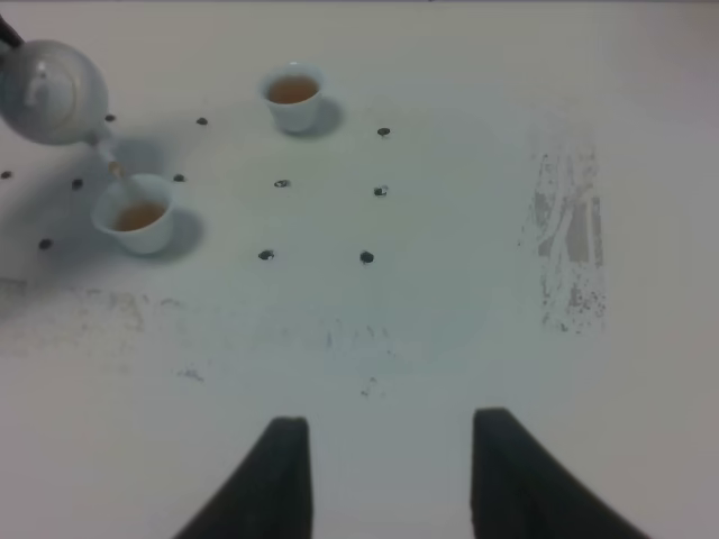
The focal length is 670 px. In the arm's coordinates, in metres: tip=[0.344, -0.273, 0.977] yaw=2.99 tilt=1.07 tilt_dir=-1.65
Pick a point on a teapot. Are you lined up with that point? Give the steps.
Teapot: pixel (52, 90)
Where the gripper would land if lowered vertically: below the picture
Gap right in the picture ≈ -0.218 m
Gap up in the picture ≈ 0.315 m
Picture right, in the arm's axes = (cos(yaw), sin(yaw)) = (cos(2.99), sin(2.99)) = (-0.989, 0.151)
Picture up, in the arm's axes = (-sin(yaw), cos(yaw)) = (-0.151, -0.989)
Move = gap right · picture right + gap up · picture up = -0.218 · (-0.989, 0.151) + 0.315 · (-0.151, -0.989) = (0.168, -0.344) m
Target = tip + move = (0.344, -0.273) + (0.168, -0.344) = (0.512, -0.617) m
Distance to move = √(0.168² + (-0.344)²) = 0.383 m
Lined up (within 0.02 m)? 0.383 ≥ 0.02, so no
